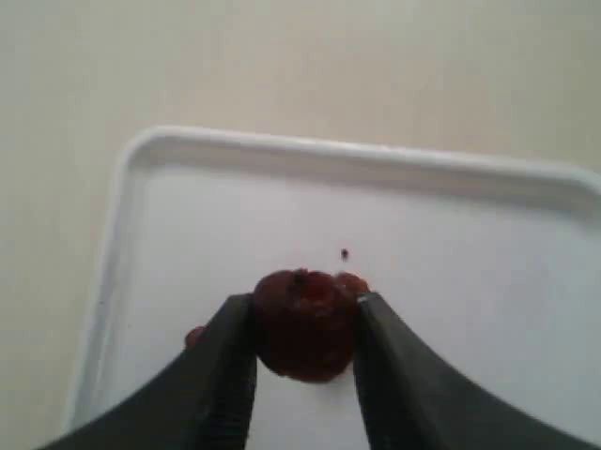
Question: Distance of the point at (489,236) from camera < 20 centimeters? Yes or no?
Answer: No

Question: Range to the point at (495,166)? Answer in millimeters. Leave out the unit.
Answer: 243

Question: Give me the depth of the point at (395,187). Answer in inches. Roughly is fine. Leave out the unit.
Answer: 10

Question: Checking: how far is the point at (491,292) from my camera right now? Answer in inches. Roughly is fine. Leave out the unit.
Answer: 9

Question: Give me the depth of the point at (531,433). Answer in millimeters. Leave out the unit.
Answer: 60

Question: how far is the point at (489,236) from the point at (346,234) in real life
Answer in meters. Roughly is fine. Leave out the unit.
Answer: 0.07

